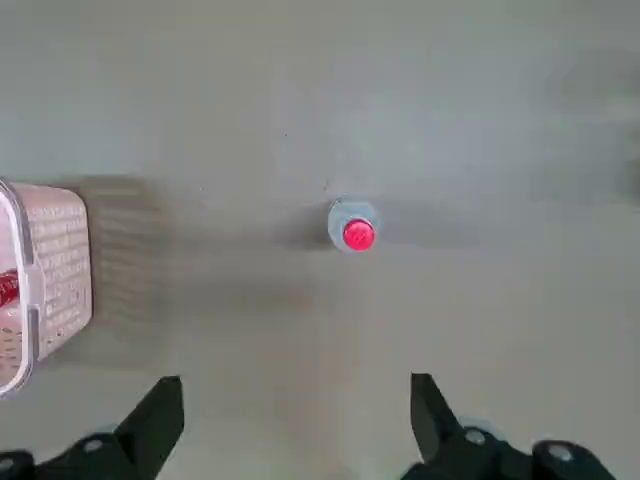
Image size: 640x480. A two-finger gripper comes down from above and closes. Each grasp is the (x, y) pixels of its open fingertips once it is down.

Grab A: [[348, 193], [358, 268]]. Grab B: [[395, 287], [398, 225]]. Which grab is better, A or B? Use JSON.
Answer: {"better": "A", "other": "misses"}

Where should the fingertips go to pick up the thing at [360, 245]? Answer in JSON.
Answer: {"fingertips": [[348, 258], [351, 203]]}

